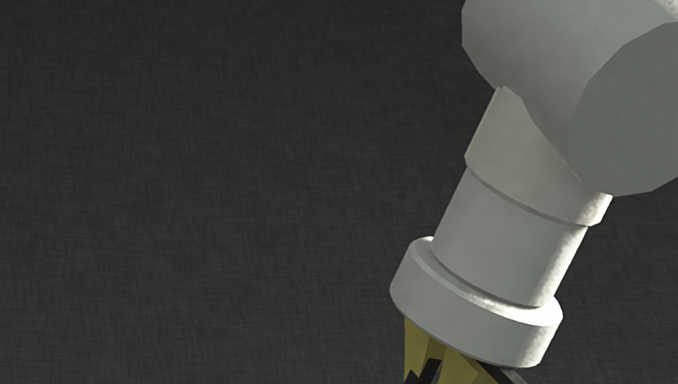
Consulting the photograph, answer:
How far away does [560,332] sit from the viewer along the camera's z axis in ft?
9.64

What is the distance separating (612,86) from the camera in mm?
694

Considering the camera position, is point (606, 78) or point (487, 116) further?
point (487, 116)

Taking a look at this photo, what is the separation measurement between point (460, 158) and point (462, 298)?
2633 mm

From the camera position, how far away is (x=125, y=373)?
269.3 cm

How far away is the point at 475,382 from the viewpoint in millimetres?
764

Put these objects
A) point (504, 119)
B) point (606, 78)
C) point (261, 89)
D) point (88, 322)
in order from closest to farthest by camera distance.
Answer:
point (606, 78), point (504, 119), point (88, 322), point (261, 89)

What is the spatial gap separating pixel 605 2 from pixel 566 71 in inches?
1.39

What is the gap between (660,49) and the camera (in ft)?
2.28

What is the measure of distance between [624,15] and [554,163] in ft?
0.25

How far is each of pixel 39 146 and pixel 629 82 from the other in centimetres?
259.8

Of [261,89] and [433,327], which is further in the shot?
[261,89]

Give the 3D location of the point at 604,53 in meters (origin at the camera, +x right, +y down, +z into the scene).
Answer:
(0.111, -0.058, 0.688)

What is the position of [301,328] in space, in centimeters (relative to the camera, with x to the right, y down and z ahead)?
(-6.6, 23.6, 284.9)

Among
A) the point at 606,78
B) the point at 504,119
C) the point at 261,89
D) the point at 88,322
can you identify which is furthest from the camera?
the point at 261,89

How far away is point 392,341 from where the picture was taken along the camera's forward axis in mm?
2854

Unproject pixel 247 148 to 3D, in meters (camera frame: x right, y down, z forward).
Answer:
(-0.183, -0.087, 3.292)

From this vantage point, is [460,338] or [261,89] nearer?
[460,338]

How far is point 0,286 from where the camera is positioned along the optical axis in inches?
111.55

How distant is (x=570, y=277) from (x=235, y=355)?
693mm

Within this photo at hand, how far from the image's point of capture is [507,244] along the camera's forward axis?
29.34 inches

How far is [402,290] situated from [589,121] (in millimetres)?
128

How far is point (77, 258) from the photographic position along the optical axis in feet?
9.60
